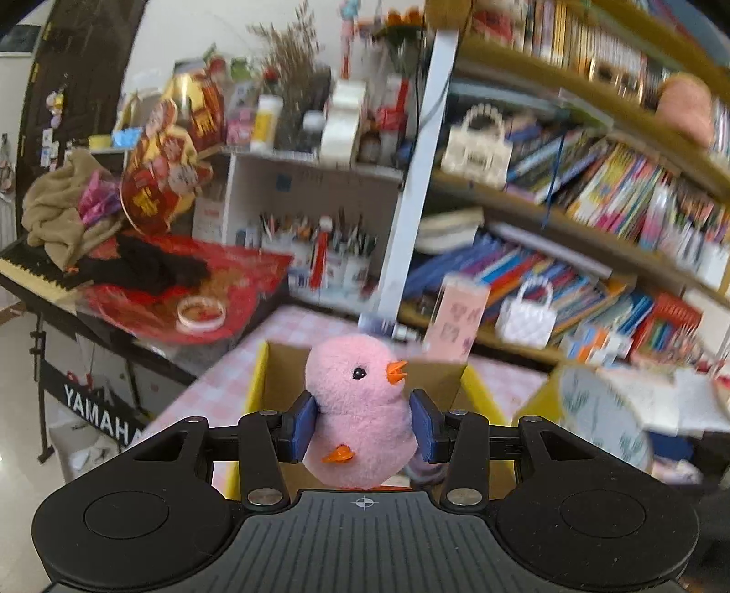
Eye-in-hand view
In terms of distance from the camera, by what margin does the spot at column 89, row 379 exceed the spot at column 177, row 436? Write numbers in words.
Eighty-two centimetres
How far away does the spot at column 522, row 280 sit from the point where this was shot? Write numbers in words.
Sixty-seven centimetres
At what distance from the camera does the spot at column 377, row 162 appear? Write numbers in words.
Sixty-six centimetres
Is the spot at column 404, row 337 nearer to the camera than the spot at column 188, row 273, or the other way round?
The spot at column 188, row 273
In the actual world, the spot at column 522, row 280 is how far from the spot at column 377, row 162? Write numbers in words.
Thirty-nine centimetres
